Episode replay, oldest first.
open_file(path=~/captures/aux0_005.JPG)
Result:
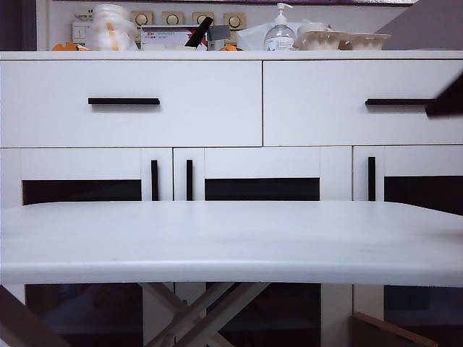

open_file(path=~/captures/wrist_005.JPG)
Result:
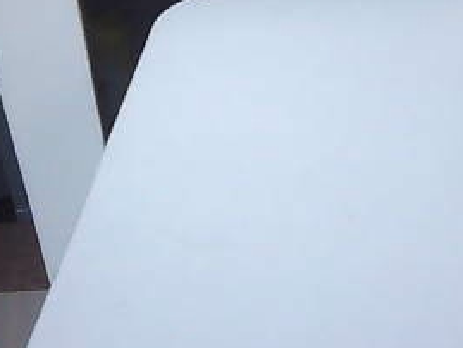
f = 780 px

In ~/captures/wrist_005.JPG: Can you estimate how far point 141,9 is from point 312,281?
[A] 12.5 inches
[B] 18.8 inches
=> [A]
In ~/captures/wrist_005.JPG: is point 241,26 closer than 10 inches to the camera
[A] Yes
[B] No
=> [B]
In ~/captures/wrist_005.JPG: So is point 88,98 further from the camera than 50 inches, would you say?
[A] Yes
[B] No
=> [B]
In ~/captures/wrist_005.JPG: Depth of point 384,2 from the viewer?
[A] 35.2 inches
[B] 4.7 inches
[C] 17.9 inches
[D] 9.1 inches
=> [C]
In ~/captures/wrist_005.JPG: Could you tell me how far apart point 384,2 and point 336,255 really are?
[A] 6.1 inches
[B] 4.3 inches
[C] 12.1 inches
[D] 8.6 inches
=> [D]
